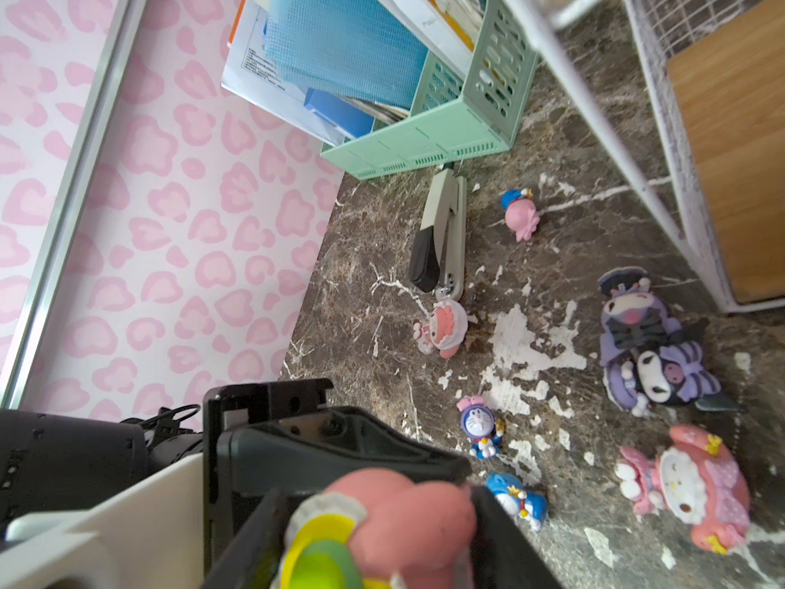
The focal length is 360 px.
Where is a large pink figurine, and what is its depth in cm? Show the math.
Pixel: (684, 487)
Opposite edges: (672, 514), (714, 436)
Size in the image = √((714 - 672)² + (514 - 436)²) = 89 px
Physical size ≈ 4.7 cm
Distance from the camera = focal length × physical size / size in the image = 360 × 4.7 / 89 = 19.0 cm
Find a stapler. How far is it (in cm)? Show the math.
Pixel: (442, 236)
Opposite edges: (434, 289), (448, 165)
Size in the image = √((448 - 434)² + (289 - 165)²) = 125 px
Physical size ≈ 14.6 cm
Distance from the camera = focal length × physical size / size in the image = 360 × 14.6 / 125 = 42.0 cm
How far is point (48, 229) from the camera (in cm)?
51.5
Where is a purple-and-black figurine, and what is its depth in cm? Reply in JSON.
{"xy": [628, 314], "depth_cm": 24.5}
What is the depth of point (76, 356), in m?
0.59
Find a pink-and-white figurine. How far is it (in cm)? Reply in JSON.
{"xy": [445, 327], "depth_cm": 36.5}
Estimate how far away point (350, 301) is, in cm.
58.6
